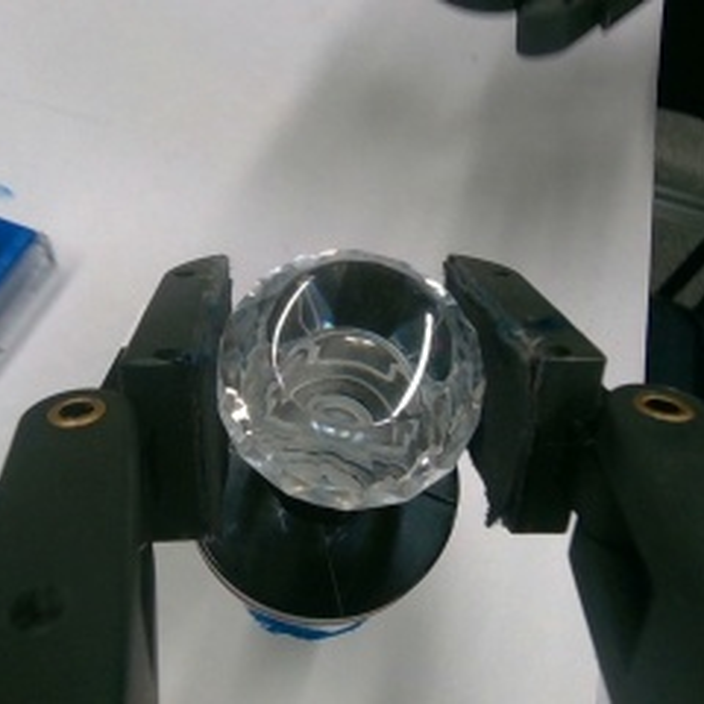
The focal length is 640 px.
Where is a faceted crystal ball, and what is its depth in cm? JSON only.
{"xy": [350, 359], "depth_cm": 9.1}
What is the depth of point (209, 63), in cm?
26.8
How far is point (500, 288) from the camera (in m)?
0.096
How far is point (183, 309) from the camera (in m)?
0.090
